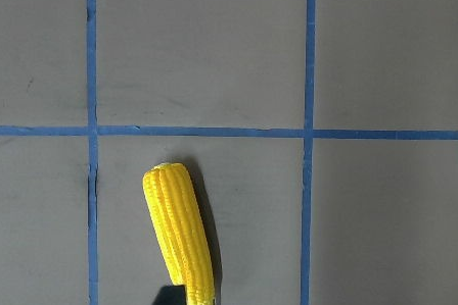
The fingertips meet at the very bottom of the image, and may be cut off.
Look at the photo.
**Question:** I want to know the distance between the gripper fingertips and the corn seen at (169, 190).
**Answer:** 35.5 cm

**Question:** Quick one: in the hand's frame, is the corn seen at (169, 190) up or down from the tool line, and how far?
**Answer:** down by 4.4 cm

